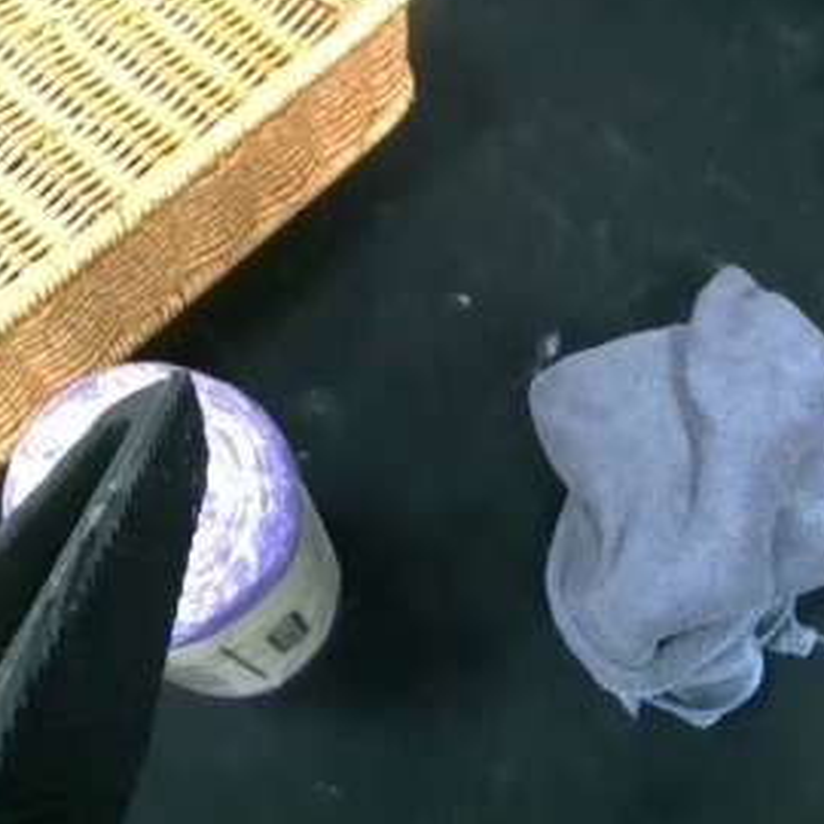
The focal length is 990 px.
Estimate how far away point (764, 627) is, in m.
0.31
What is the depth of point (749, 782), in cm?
29.9
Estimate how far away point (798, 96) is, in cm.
39.4
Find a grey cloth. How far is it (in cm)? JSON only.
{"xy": [706, 489], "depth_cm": 27.1}
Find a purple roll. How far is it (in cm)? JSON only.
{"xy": [233, 538], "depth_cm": 20.3}
